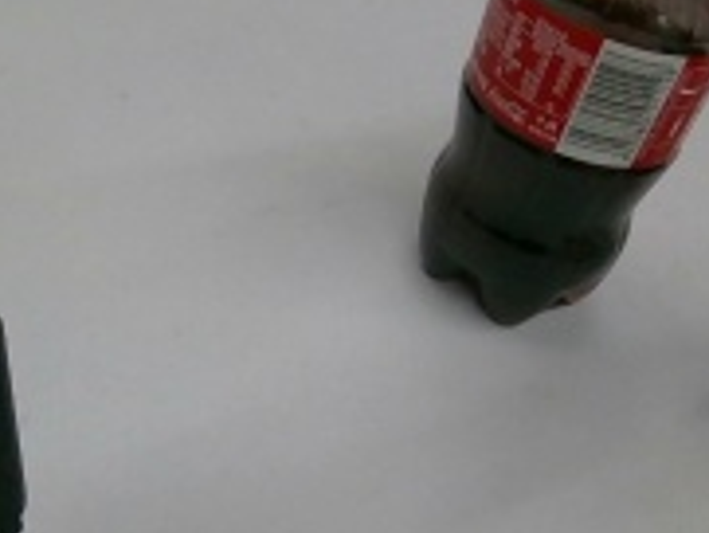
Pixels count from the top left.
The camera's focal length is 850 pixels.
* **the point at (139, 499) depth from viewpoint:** 20cm
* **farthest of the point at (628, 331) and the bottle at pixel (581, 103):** the point at (628, 331)
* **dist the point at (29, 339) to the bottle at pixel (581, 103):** 15cm
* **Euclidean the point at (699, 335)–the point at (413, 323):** 10cm
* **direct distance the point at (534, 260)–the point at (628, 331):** 5cm
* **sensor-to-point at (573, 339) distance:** 26cm
